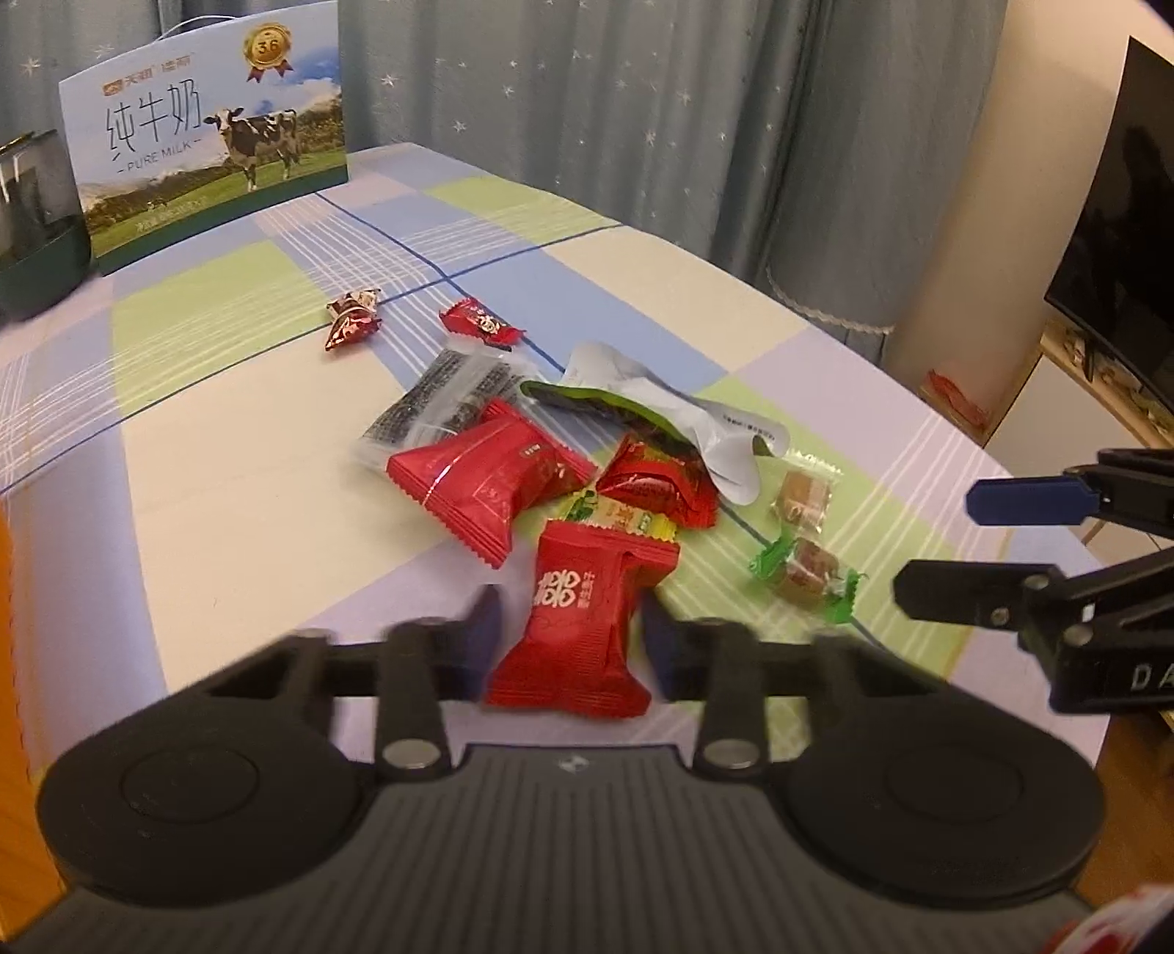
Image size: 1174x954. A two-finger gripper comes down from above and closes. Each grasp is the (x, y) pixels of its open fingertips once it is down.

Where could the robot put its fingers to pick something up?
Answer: [[340, 288], [378, 356]]

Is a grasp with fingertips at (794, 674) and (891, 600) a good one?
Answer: No

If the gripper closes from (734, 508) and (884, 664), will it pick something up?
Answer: No

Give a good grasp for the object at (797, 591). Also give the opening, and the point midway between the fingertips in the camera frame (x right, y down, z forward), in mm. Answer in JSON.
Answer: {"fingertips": [[697, 550], [894, 611]], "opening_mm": 85, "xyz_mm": [85, 44, 190]}

